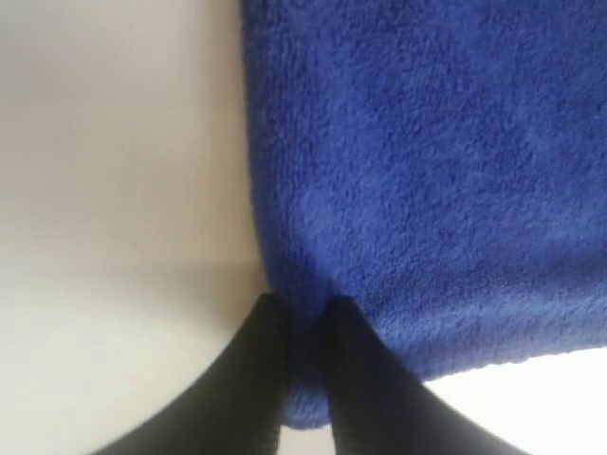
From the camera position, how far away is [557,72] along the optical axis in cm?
12.6

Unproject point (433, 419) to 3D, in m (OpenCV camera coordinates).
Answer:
(0.019, 0.030, 0.067)

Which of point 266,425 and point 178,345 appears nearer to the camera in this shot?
point 266,425

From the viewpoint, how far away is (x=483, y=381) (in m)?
0.156

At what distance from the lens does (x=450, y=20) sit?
114mm

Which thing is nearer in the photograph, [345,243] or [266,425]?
[266,425]

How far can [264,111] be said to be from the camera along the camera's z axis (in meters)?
0.108

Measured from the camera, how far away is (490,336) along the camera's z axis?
5.75 inches

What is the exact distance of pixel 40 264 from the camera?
111 millimetres

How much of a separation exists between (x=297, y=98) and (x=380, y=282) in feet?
0.184

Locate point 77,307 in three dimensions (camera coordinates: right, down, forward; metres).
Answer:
(-0.055, 0.025, 0.116)

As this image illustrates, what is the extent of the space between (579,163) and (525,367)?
0.232 ft

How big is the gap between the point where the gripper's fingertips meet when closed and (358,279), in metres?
0.021

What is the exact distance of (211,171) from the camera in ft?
0.373

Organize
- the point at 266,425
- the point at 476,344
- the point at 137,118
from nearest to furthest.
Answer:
the point at 266,425 → the point at 137,118 → the point at 476,344

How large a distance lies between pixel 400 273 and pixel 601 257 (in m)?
0.068

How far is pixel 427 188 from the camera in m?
0.127

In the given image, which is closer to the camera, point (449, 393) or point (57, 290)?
point (57, 290)

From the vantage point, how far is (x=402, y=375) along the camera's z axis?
0.080 m

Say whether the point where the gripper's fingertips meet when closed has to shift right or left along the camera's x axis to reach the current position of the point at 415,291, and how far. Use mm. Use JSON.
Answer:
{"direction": "right", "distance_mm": 31}

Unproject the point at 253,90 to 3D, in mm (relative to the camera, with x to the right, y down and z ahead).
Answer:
(-11, -27, 108)

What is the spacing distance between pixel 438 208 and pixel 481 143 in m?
0.021

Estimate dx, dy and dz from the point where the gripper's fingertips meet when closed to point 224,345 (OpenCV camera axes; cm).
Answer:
(-2.3, 0.4, 0.9)

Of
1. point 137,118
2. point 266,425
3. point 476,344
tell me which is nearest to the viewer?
point 266,425

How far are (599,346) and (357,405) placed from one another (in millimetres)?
129

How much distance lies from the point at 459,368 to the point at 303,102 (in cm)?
9.7

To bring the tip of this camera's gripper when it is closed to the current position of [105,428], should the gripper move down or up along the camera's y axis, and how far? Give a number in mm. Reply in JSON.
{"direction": "down", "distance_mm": 26}
